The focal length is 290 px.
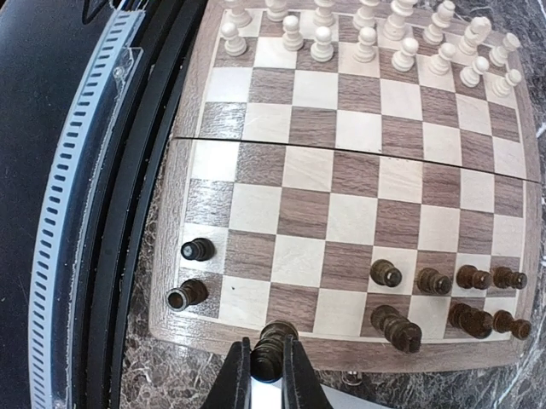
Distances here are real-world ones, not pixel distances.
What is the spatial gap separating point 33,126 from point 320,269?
32.5 centimetres

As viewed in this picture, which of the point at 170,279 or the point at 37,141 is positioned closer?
the point at 170,279

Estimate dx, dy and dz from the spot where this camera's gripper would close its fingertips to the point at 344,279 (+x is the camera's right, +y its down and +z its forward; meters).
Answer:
(0.048, -0.006, 0.079)

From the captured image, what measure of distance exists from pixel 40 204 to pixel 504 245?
40.3 centimetres

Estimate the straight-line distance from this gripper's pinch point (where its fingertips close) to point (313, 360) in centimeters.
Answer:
9.4

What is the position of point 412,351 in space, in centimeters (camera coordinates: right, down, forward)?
(7.0, 7.0, 11.5)

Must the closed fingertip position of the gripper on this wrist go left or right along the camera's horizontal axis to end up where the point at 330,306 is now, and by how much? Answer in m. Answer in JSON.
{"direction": "right", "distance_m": 0.040}

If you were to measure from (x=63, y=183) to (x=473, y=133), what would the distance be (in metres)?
0.347

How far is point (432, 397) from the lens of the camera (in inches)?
6.87

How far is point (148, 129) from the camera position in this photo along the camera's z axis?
0.227 metres

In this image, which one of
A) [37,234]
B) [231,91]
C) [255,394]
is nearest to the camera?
[255,394]

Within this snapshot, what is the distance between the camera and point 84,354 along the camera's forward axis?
213 mm

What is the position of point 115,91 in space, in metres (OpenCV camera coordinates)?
(-0.140, -0.106, 0.234)

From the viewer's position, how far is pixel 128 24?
9.62 inches

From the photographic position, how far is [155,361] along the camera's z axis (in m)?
0.204

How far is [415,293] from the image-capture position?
0.165 meters

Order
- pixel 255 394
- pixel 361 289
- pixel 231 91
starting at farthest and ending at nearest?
pixel 231 91 → pixel 361 289 → pixel 255 394

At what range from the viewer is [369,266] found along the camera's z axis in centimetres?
17.1

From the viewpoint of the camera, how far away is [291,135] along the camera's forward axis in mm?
186

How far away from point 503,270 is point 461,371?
0.092 m

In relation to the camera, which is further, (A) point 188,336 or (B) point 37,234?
(B) point 37,234

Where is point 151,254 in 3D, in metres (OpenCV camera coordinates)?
(-0.089, 0.038, 0.215)

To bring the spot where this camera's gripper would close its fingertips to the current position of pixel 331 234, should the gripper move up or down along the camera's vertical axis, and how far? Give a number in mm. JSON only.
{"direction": "up", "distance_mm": 34}

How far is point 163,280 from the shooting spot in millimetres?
186

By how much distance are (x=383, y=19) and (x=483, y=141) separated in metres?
0.122

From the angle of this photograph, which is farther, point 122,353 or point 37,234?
point 37,234

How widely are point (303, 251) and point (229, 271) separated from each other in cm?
4.8
